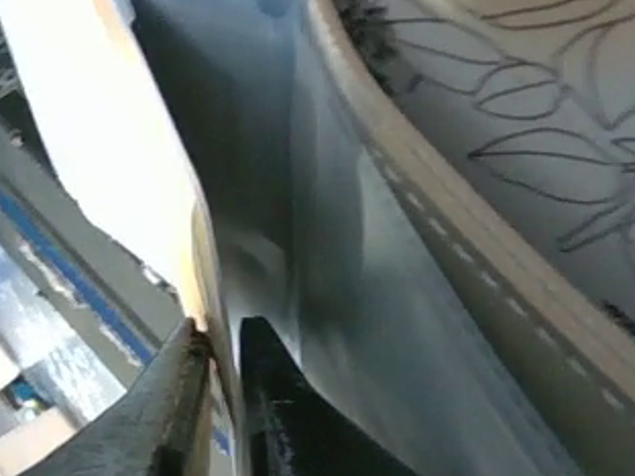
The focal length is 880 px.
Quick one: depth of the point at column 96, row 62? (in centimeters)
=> 12.5cm
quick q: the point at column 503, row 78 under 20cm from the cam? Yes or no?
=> yes
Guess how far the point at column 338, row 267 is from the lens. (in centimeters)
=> 10.9cm
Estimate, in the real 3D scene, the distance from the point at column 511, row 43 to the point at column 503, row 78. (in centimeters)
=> 0.4cm
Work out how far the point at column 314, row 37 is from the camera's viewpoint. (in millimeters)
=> 92mm
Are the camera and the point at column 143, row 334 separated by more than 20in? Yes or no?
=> no
